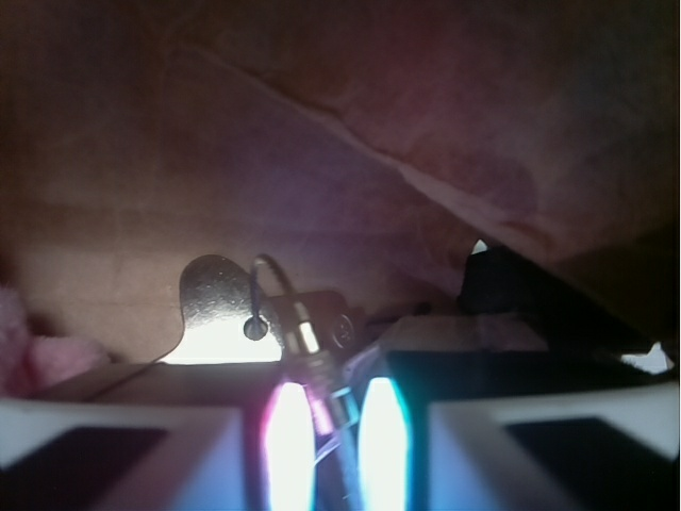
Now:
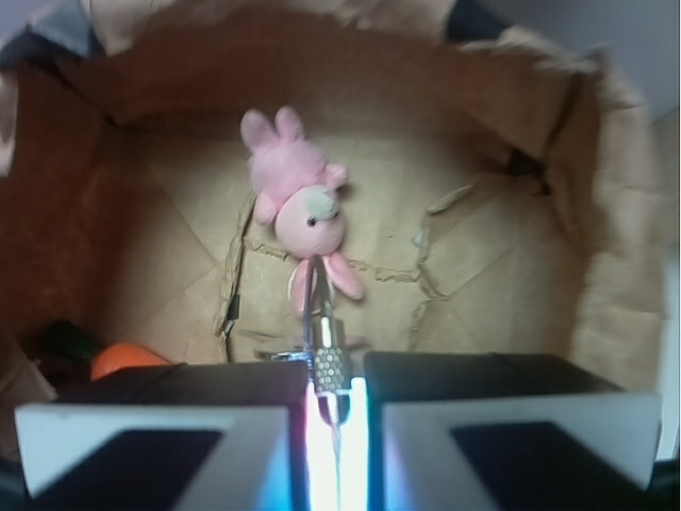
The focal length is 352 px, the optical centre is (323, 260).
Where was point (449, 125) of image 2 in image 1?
[338, 216]
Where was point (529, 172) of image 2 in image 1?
[505, 311]
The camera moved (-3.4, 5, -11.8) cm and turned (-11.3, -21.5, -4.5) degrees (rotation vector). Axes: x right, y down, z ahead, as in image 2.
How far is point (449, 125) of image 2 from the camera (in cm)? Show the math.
In image 1: (338, 216)
Lens distortion: small
With the camera's turn undone = (338, 216) rotated by (11.3, 21.5, 4.5) degrees = (491, 141)
Shift in x = 491 - 449 = 42 px
Pixels from centre = 491 - 323 = 168 px
Depth = (focal length · move right - pixels from centre · move ahead) / shift = (352 · (-3.4) - 168 · (-11.8)) / 42 = (-1196.8 - (-1982.4)) / 42 = 785.6 / 42 = 18.7 cm
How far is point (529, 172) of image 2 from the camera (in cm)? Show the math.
In image 1: (505, 311)
Lens distortion: small
With the camera's turn undone = (505, 311) rotated by (11.3, 21.5, 4.5) degrees = (716, 271)
Shift in x = 716 - 529 = 187 px
Pixels from centre = 716 - 323 = 393 px
Depth = (focal length · move right - pixels from centre · move ahead) / shift = (352 · (-3.4) - 393 · (-11.8)) / 187 = (-1196.8 - (-4637.4)) / 187 = 3440.6 / 187 = 18.4 cm
